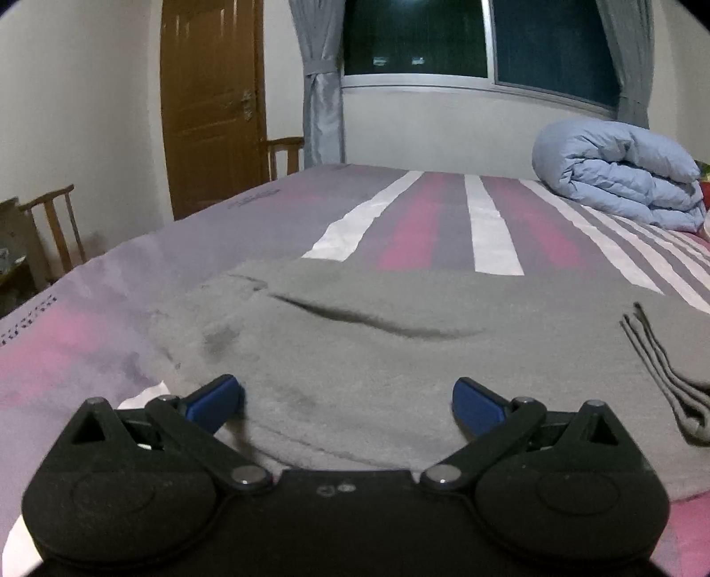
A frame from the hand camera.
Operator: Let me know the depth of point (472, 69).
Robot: 1306 mm
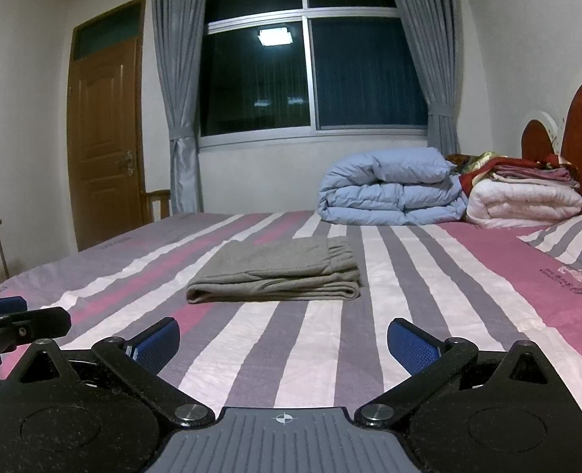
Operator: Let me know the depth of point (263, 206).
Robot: 2063 mm
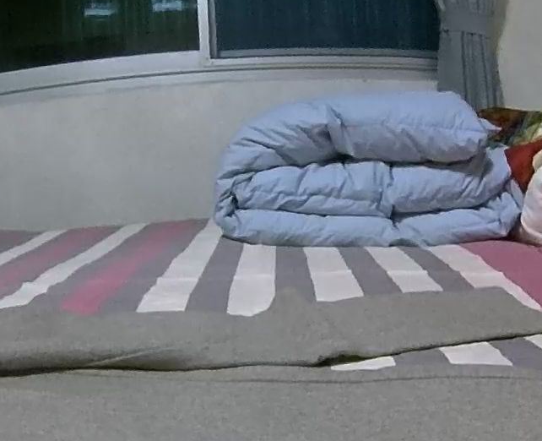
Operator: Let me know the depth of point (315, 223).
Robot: 1079 mm
